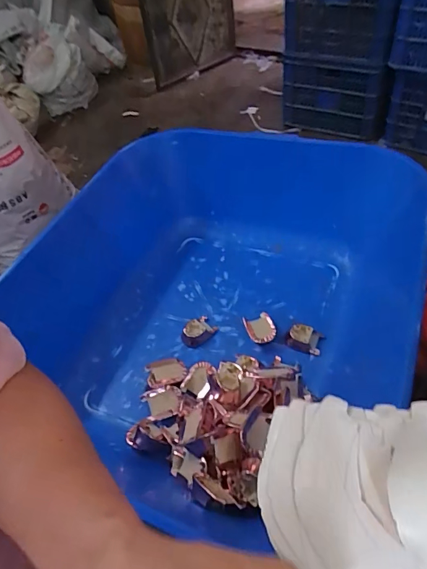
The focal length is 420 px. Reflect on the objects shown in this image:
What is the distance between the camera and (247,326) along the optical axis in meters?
0.640

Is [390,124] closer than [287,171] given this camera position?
No

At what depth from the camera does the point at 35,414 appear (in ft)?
0.874

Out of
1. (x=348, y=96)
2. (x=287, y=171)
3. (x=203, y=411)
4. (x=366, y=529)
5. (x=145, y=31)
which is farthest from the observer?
(x=145, y=31)

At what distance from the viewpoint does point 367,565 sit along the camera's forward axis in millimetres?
225

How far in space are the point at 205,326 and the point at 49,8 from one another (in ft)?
7.958

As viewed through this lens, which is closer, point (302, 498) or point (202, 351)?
point (302, 498)

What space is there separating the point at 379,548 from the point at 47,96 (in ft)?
7.446

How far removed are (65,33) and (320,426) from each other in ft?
7.825

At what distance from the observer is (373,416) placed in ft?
0.916

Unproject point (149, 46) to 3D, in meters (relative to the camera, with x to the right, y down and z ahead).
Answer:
(-0.307, -1.142, 2.020)

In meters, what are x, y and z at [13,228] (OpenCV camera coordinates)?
(-0.629, -0.176, 1.326)

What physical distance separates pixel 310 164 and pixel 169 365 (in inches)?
16.31

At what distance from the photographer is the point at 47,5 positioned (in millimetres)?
2252

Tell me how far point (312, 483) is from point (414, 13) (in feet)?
6.170

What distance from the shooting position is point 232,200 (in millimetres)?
882

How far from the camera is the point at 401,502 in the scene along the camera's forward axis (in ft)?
0.745

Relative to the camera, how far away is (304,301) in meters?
0.681

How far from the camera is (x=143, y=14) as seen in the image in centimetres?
187.9

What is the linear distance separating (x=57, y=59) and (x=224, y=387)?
6.643ft

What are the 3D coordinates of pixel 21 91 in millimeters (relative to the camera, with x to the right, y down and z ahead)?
(-909, -915, 1995)

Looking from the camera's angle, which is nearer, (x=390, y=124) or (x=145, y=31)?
(x=390, y=124)

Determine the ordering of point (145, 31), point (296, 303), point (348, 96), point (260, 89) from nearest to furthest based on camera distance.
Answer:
1. point (296, 303)
2. point (348, 96)
3. point (145, 31)
4. point (260, 89)
